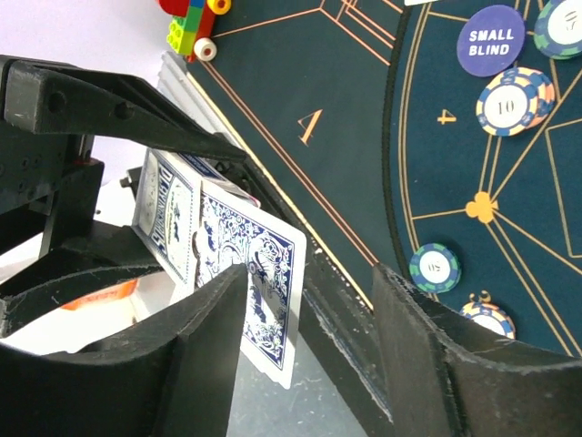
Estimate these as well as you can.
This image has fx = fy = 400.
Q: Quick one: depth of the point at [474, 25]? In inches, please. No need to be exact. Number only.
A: 11
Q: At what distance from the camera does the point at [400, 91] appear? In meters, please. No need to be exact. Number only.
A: 0.34
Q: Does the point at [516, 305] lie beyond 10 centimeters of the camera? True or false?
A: true
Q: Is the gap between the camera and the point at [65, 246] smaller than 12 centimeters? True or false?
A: false
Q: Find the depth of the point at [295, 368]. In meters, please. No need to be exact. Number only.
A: 0.51
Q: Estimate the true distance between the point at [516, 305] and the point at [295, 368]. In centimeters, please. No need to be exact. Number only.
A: 30
